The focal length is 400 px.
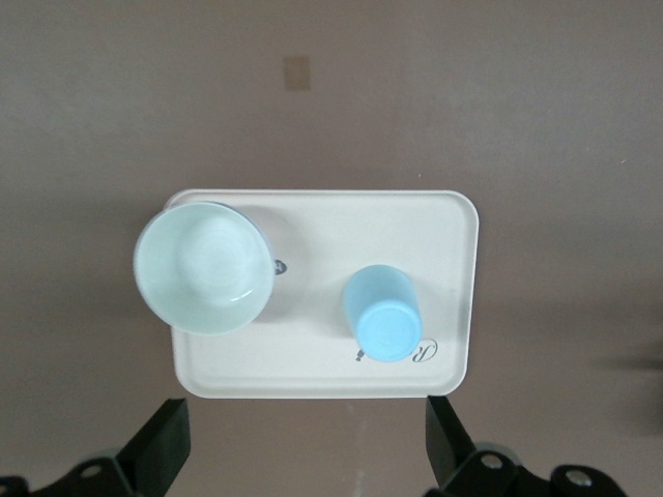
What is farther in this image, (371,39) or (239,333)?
(239,333)

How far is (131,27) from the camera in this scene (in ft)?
1.17

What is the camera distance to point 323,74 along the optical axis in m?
0.37

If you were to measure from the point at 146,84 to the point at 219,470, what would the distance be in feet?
1.37

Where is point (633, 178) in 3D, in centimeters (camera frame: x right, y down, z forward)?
(29.4, -7.3, 39.2)

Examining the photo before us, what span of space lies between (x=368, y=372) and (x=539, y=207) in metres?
0.24

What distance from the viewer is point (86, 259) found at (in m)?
0.40

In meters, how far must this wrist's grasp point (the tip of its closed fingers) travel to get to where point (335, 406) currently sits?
0.30

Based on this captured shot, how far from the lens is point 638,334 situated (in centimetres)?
42.9

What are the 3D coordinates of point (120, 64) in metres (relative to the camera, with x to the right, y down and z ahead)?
(-0.195, -0.171, 0.362)

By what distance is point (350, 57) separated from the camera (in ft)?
1.19

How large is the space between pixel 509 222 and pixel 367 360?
20.4 cm

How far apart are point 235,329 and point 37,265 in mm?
223

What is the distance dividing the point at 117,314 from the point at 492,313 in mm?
392

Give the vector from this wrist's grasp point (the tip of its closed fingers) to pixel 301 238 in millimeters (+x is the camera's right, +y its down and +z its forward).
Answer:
(-22, -76, 235)

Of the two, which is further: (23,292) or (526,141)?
(23,292)

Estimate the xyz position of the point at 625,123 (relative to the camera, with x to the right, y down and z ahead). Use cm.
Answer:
(27.7, -12.4, 38.0)

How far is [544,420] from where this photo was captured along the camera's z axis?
0.45 meters

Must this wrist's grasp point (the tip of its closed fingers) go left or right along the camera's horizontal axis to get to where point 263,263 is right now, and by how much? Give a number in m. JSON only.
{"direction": "left", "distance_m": 0.053}

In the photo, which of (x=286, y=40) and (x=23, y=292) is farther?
(x=23, y=292)

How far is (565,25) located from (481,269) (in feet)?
0.78

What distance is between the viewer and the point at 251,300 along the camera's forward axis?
0.37m

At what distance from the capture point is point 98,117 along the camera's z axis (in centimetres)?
37.2

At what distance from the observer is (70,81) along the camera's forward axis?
1.195ft

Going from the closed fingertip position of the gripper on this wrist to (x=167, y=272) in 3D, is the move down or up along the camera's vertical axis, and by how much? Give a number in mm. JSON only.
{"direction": "up", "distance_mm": 44}
